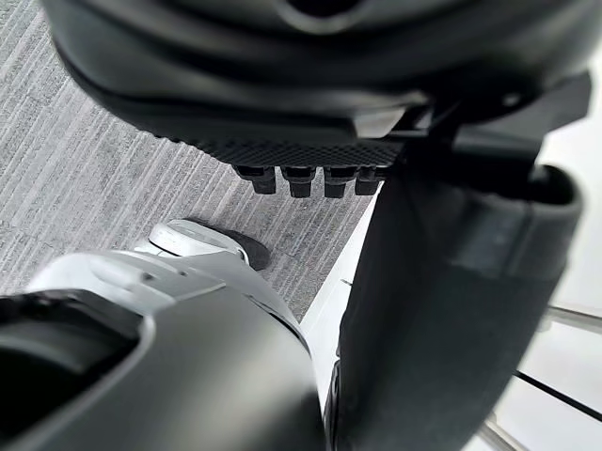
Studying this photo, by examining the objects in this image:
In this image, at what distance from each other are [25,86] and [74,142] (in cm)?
14.1

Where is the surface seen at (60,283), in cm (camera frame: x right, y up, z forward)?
(-12.8, -2.2, 14.2)

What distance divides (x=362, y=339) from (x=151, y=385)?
0.166 ft

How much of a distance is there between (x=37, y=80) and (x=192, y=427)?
2.577 feet

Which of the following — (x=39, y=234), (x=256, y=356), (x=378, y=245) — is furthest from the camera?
(x=39, y=234)

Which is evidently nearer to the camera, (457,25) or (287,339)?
(457,25)

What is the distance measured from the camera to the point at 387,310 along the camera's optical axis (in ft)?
0.186

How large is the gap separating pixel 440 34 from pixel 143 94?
0.050 meters

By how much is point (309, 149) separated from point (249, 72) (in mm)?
25

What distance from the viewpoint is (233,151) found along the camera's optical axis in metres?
0.073

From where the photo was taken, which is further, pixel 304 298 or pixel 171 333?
pixel 304 298

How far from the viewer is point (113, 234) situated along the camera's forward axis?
57.5cm

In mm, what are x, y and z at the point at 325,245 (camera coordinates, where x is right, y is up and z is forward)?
(27, -15, 638)

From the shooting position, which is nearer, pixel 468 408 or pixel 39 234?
pixel 468 408

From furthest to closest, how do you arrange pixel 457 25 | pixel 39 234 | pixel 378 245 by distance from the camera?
pixel 39 234, pixel 378 245, pixel 457 25

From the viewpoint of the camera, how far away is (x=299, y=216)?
628mm

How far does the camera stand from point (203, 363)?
0.079 metres

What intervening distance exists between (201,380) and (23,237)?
727 millimetres

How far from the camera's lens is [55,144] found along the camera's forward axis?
0.551 metres

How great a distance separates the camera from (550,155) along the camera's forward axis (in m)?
0.229

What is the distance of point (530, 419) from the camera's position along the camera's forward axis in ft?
0.464

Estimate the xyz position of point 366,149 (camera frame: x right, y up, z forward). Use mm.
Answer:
(12, 21, 66)

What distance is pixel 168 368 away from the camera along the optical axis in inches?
2.82
